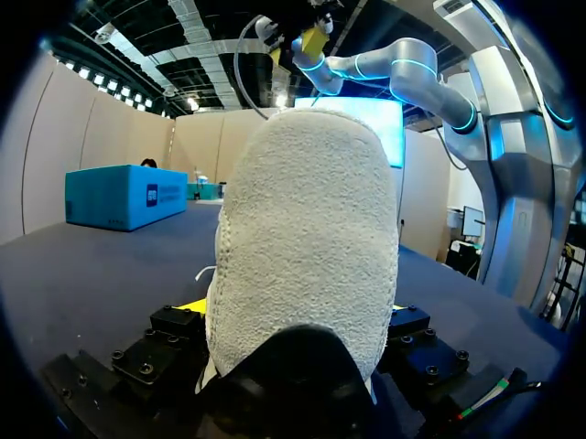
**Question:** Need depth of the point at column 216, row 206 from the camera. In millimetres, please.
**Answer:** Close to 863 millimetres.

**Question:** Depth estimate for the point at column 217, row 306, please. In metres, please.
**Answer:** Close to 0.050 metres.

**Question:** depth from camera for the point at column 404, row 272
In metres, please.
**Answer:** It's roughly 0.263 metres from the lens.

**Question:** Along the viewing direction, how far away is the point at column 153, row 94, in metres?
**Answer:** Estimated at 3.495 metres.

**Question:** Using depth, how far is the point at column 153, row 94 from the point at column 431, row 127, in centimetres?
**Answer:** It's about 686.7 centimetres.

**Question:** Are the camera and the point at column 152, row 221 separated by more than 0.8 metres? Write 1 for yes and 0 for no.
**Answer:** 0

